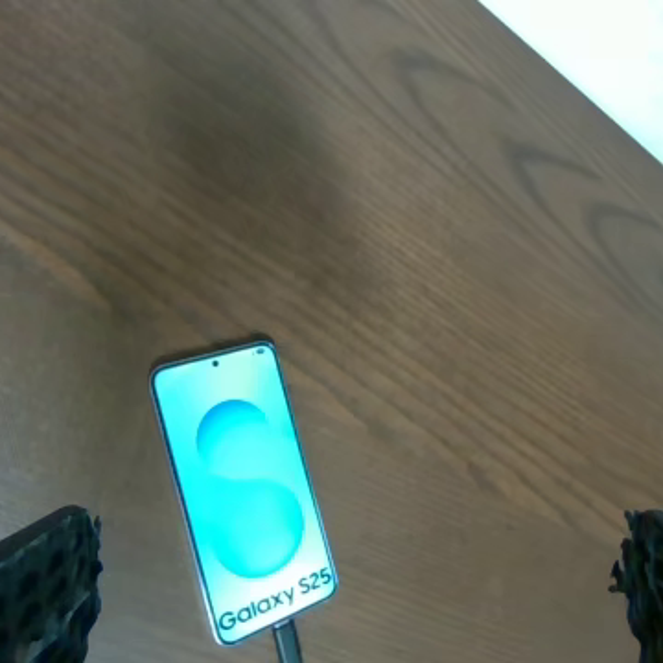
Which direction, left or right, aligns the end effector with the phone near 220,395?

Left.

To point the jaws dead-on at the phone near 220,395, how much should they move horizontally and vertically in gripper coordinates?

Left 7.3 centimeters; down 9.6 centimeters.

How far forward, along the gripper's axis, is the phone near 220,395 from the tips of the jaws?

19.7 centimeters.

